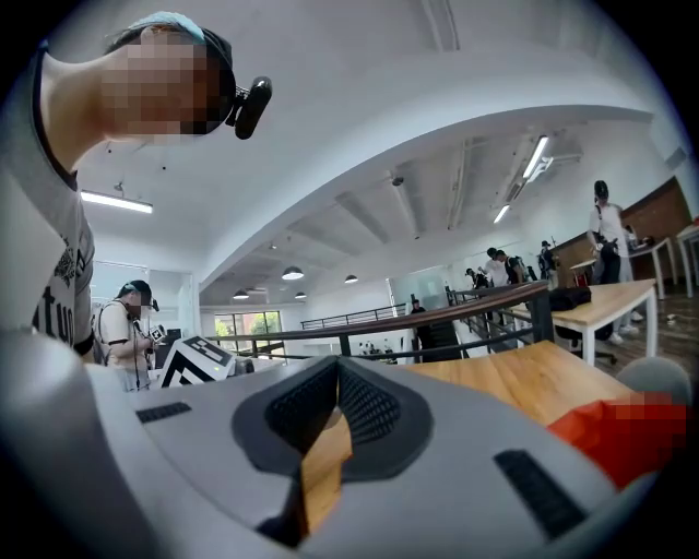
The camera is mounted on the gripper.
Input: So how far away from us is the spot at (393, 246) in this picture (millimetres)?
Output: 5912 mm.
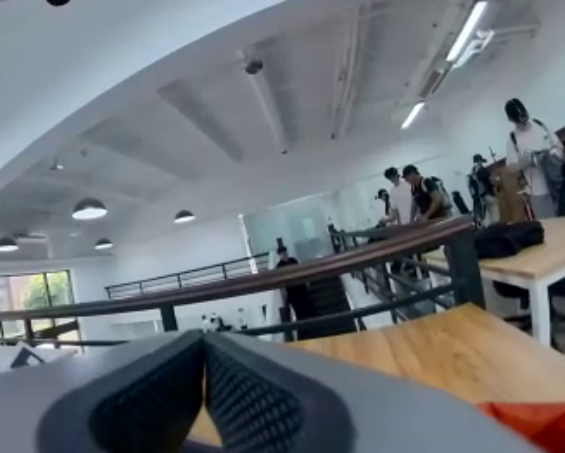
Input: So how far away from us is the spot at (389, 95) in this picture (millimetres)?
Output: 4934 mm.
